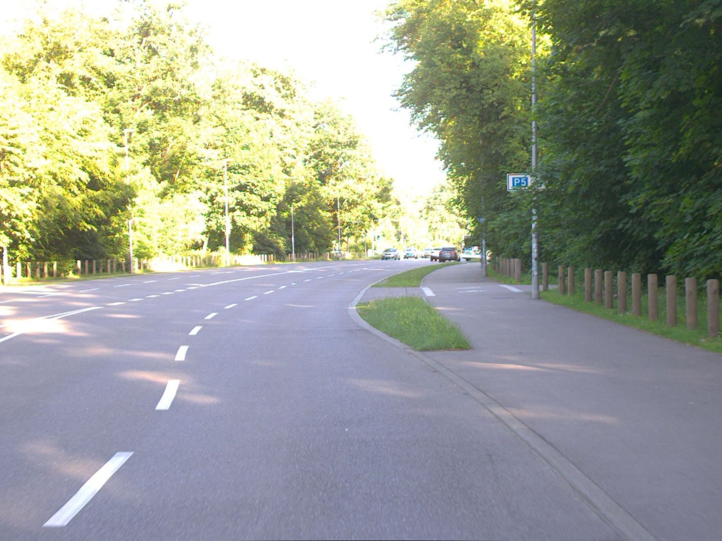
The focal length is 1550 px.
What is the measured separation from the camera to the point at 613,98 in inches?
1430

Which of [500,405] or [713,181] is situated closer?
[500,405]

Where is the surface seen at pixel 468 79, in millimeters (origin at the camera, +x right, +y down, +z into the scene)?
(4178, -7406, 60293)

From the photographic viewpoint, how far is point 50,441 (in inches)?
472

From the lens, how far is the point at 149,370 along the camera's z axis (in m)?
18.3

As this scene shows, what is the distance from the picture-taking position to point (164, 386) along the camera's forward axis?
1630 centimetres

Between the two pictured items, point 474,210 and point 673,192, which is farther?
point 474,210

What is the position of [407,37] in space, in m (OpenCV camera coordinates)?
(2.05, -10.16, 67.86)

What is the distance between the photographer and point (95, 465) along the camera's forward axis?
10764mm

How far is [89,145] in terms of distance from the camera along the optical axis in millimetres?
74355

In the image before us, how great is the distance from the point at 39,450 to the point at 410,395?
495 cm

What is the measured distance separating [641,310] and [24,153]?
40.6 meters

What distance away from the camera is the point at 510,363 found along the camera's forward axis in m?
18.6

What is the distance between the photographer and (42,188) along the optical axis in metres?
68.7

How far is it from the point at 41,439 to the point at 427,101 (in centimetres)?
5762

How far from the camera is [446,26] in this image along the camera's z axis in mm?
60399

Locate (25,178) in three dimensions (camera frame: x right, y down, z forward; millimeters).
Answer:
(-14501, -3964, 66858)

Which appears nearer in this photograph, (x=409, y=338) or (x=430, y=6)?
(x=409, y=338)

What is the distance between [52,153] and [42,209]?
9.07ft

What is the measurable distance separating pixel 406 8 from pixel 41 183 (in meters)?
17.5

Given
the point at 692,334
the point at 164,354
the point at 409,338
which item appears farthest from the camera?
the point at 409,338

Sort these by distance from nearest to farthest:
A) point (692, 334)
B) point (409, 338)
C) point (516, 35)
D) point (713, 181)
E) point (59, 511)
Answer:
point (59, 511) → point (692, 334) → point (409, 338) → point (713, 181) → point (516, 35)

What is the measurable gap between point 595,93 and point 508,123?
24.9 meters
